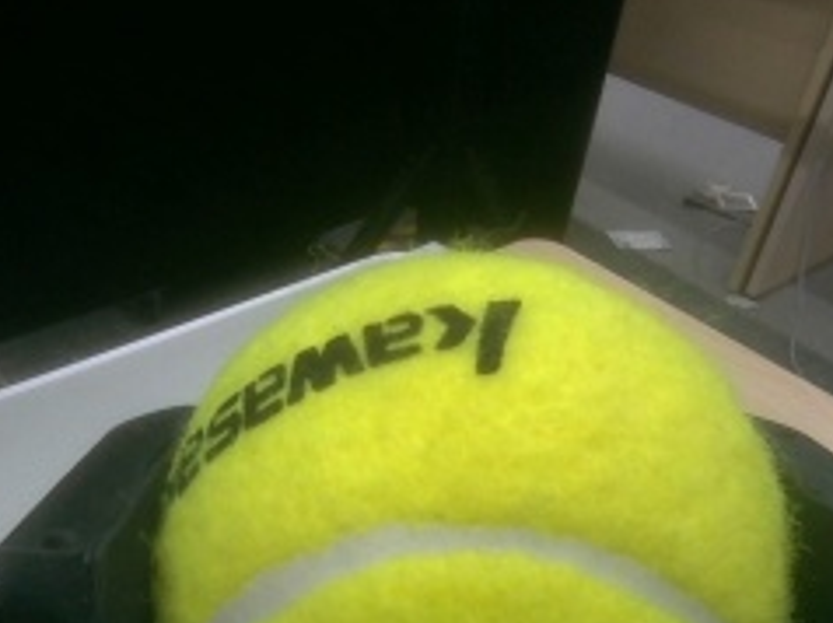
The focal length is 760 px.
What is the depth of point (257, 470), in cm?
6.3
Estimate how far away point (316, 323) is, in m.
0.068
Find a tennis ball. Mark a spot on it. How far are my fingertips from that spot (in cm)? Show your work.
Where the fingertips would meet: at (440, 446), depth ≈ 11.2 cm
Tennis ball: at (470, 551), depth ≈ 5.7 cm
Forward = object depth - fingertip depth = 5.7 - 11.2 = -5.5 cm
Right of the fingertips ≈ -0.2 cm
Down from the fingertips ≈ 0.5 cm
Total distance = sqrt(forward^2 + right^2 + down^2) = sqrt((-5.5)^2 + (-0.2)^2 + 0.5^2) = 5.5 cm
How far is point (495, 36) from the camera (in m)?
1.260
